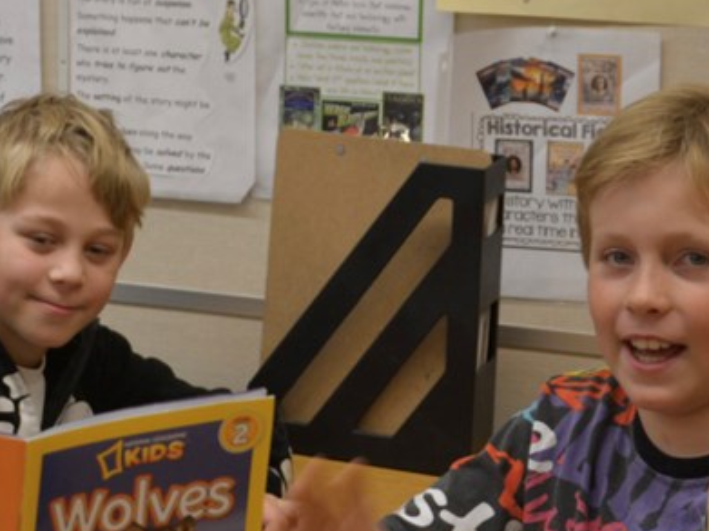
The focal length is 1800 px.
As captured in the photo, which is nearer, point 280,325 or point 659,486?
point 659,486

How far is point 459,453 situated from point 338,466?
0.52ft

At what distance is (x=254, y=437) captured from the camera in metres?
1.11

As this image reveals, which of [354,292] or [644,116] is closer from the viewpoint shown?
[644,116]

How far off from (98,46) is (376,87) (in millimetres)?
379

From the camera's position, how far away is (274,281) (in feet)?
7.21

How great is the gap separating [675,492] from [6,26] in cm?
124

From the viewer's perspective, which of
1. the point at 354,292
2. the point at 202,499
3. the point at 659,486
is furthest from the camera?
the point at 354,292

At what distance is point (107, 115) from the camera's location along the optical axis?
7.06ft

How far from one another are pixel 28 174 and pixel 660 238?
80cm

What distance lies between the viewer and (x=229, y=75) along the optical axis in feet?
7.66

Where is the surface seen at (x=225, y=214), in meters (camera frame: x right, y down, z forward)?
(-0.17, -0.07, 2.37)

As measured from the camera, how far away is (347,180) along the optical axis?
2156mm

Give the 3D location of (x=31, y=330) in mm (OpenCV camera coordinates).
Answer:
(-364, 73, 2014)

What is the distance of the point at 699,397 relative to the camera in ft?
5.02

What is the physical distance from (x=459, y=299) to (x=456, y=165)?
15cm

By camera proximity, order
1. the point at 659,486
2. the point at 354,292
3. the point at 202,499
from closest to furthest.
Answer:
the point at 202,499, the point at 659,486, the point at 354,292

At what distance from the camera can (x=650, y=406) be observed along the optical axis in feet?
5.05

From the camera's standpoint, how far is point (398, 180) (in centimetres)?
212

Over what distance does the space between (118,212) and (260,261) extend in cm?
34

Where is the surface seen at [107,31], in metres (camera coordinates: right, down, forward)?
(-0.32, -0.31, 2.36)

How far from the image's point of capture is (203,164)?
236 centimetres
